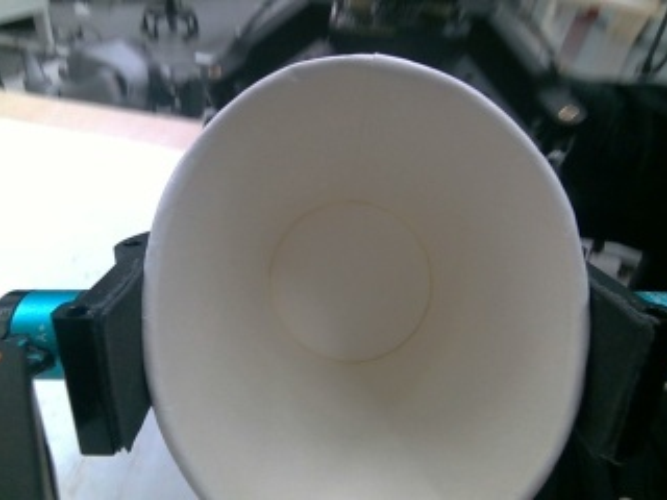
Input: In this picture, how far from the camera is point (322, 44)? Round it. Reply in plain English.
Output: Seen from the camera, point (322, 44) lies at a depth of 0.17 m.
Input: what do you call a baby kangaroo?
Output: a joey
Input: Find how much deeper point (84, 478) is than point (574, 407) in this image. Round it. Reply in plain English.
Output: How much farther point (84, 478) is than point (574, 407) from the camera: 0.12 m.
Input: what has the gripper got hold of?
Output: a white paper cup
Input: Point (19, 21) and the cup at (361, 290): which of them is farther from the lens? Reply in plain English.
Output: Of the two, point (19, 21) and the cup at (361, 290), the farther is point (19, 21).
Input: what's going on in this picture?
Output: a close-up looking down into an empty white cup between two dark gripper pads, with a pale tabletop and a blurry room behind it.
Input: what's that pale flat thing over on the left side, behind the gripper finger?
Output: it looks like a white tabletop.
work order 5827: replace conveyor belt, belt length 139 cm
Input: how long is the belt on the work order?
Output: 139 cm
